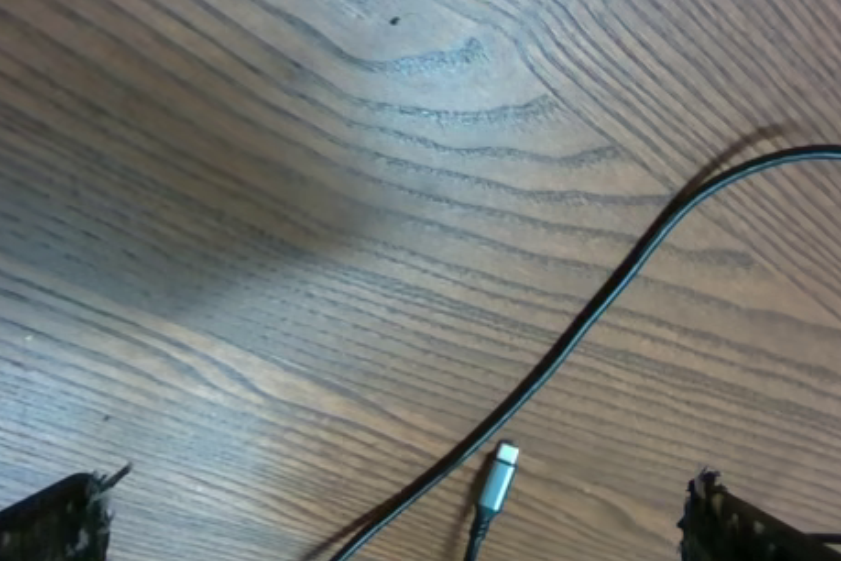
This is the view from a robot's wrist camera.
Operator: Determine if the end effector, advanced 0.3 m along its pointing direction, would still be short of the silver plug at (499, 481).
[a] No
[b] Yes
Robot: a
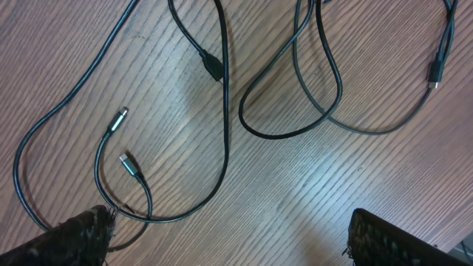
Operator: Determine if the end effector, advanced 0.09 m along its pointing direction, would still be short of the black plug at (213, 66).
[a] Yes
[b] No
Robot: a
